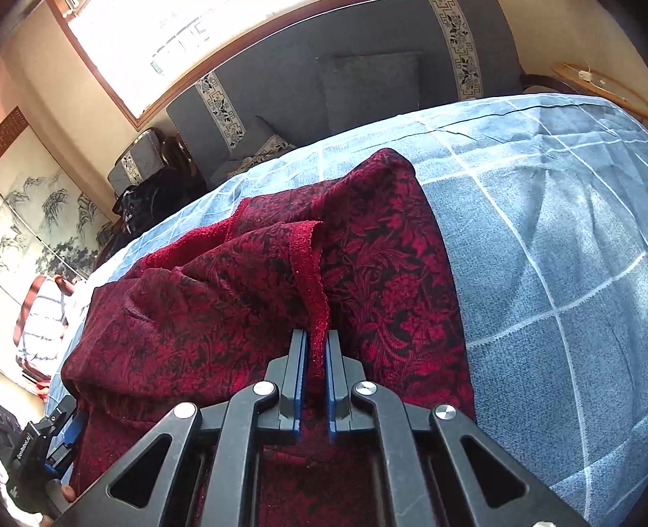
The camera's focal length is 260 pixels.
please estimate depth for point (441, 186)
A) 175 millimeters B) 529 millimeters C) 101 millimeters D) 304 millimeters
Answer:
A) 175 millimeters
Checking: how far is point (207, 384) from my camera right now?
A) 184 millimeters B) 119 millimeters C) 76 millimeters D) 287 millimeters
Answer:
B) 119 millimeters
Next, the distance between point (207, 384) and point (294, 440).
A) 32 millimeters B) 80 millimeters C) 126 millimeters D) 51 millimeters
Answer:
B) 80 millimeters
